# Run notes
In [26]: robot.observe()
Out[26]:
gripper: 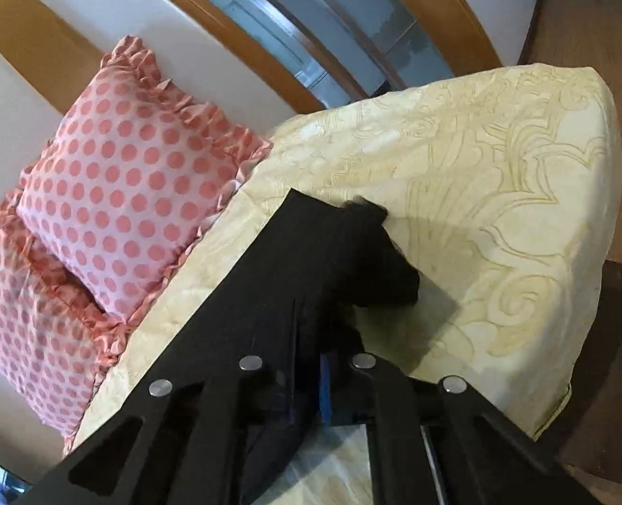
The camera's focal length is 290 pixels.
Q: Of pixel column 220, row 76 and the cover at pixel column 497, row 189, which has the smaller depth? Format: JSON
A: {"result": "cover at pixel column 497, row 189"}
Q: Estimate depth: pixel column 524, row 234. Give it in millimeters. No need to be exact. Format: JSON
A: {"result_mm": 95}
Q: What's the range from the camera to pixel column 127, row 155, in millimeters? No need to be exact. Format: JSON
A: {"result_mm": 380}
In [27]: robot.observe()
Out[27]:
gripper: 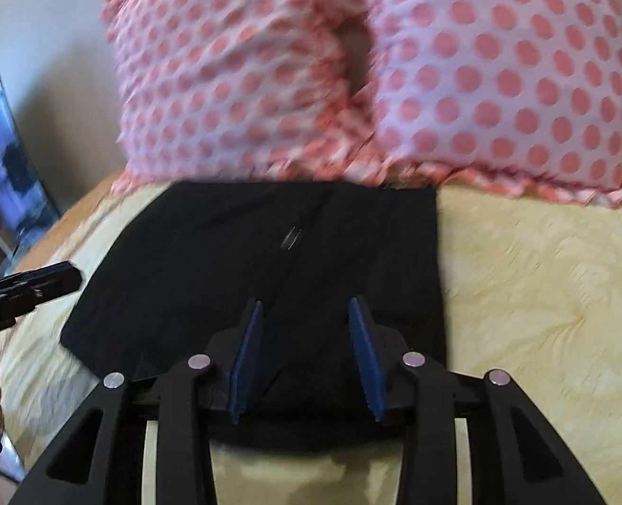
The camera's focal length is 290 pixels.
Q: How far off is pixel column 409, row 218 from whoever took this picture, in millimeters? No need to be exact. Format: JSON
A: {"result_mm": 209}
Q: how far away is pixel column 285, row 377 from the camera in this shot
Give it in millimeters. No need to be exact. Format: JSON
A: {"result_mm": 146}
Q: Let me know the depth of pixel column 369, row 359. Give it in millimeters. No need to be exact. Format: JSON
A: {"result_mm": 83}
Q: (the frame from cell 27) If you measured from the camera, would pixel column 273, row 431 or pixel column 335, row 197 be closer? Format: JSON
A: {"result": "pixel column 273, row 431"}
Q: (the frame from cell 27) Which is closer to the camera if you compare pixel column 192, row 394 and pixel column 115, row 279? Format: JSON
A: {"result": "pixel column 192, row 394"}
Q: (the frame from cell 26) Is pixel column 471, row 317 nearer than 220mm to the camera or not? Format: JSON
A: {"result": true}
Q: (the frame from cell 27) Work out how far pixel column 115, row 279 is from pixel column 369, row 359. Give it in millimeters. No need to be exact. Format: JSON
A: {"result_mm": 268}
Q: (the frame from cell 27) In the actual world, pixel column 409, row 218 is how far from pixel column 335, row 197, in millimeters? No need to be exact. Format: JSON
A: {"result_mm": 73}
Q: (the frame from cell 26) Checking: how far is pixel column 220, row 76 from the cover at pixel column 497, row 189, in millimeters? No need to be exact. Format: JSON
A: {"result_mm": 640}
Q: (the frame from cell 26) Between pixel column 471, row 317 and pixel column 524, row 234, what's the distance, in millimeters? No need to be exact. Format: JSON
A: {"result_mm": 40}
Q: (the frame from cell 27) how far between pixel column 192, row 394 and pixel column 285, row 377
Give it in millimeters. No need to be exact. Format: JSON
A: {"result_mm": 89}
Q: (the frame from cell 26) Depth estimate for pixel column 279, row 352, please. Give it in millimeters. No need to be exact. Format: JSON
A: {"result_mm": 87}
